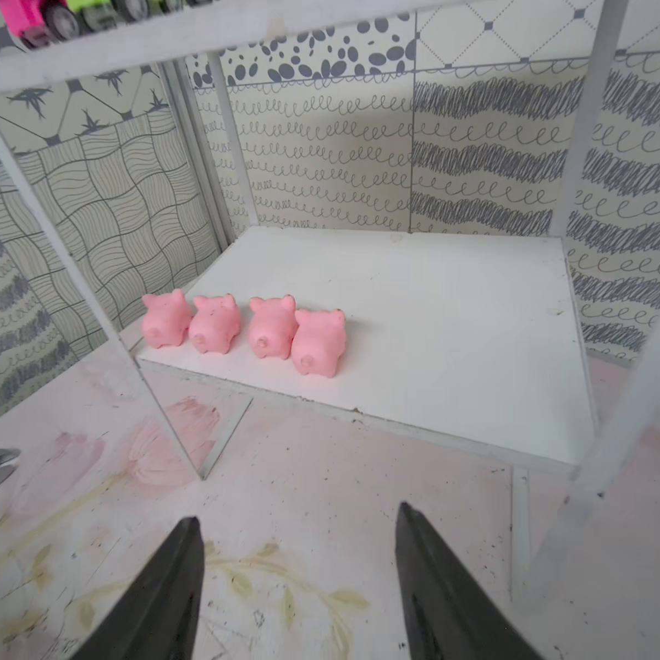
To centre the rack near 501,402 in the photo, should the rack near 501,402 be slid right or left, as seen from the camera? Left
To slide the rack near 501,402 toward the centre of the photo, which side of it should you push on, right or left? Right
